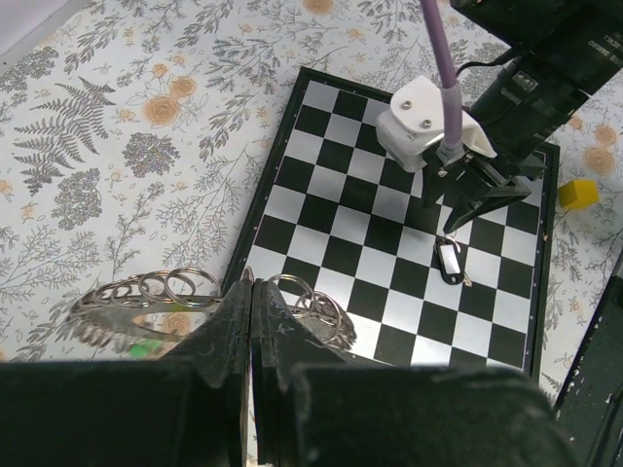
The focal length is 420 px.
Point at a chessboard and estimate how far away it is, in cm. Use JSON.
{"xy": [340, 229], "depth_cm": 43.2}
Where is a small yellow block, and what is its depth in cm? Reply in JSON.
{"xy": [578, 195], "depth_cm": 45.9}
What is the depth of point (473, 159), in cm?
29.7
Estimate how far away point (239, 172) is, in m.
0.470
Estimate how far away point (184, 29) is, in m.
0.530
